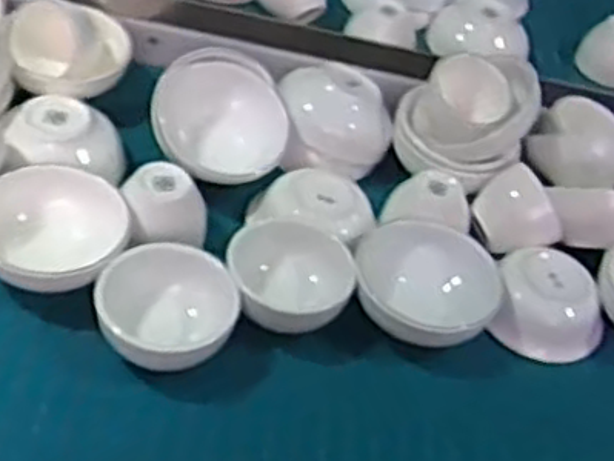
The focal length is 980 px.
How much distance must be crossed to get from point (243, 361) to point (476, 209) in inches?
9.96

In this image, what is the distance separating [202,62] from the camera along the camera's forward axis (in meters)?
0.831

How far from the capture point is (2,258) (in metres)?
0.726

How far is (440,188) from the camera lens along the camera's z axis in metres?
0.842

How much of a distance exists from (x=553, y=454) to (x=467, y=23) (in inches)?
20.26

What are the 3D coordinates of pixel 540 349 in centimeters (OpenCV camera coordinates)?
(19.0, 9.7, 78.7)

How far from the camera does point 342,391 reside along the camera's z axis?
72.6cm

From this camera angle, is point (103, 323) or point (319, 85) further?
point (319, 85)

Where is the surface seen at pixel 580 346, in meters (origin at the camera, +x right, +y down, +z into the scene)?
(0.224, 0.095, 0.793)

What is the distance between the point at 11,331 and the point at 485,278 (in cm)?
36.4

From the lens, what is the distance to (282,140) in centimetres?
86.8

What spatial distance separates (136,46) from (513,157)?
36.4 centimetres

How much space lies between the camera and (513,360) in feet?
2.571

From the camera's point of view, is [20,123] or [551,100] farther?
[551,100]

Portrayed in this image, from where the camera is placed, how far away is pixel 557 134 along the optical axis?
2.917ft

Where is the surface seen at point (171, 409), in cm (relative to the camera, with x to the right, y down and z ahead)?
(-9.6, 12.7, 69.7)

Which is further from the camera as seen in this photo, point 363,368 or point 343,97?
point 343,97

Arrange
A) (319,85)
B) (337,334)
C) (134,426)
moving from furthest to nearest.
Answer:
1. (319,85)
2. (337,334)
3. (134,426)

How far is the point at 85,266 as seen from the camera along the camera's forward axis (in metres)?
0.750

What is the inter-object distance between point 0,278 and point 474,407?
0.363 metres

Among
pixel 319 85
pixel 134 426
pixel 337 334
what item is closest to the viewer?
pixel 134 426

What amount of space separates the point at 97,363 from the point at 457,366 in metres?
0.273

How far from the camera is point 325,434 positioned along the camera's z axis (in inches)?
27.57
